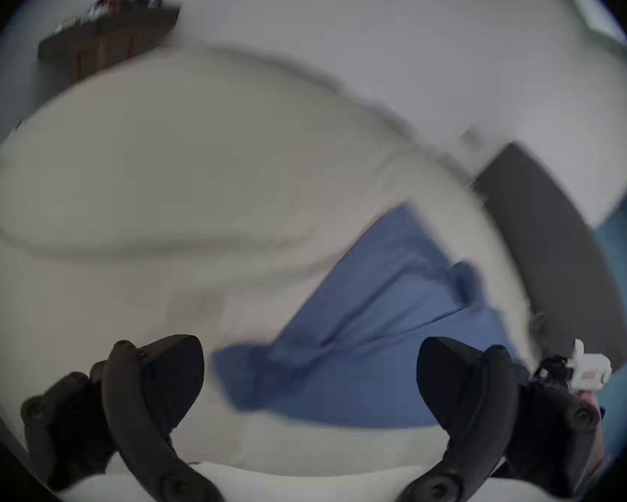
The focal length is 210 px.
Seen from the camera, pixel <371, 103> lies at a depth of 96.8 cm.
Pixel <334, 193> and pixel <267, 304> are 25.5 cm apart.
From the lens, pixel <438, 167> is about 107.5 cm away.
